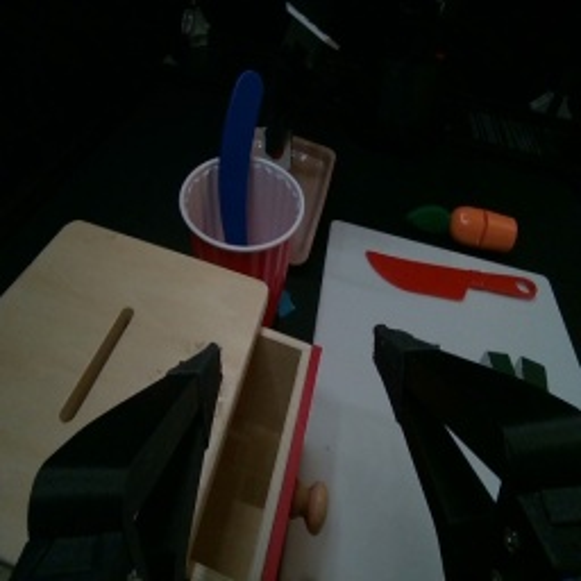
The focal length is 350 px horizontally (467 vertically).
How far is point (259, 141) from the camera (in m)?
0.51
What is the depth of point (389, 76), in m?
0.52
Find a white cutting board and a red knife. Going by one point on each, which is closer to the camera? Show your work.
White cutting board: pixel (380, 525), depth ≈ 24.7 cm
Red knife: pixel (443, 282), depth ≈ 38.5 cm
Comparison: 24.7 < 38.5
Answer: white cutting board
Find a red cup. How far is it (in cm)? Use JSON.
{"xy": [275, 207], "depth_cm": 30.7}
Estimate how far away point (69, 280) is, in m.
0.21
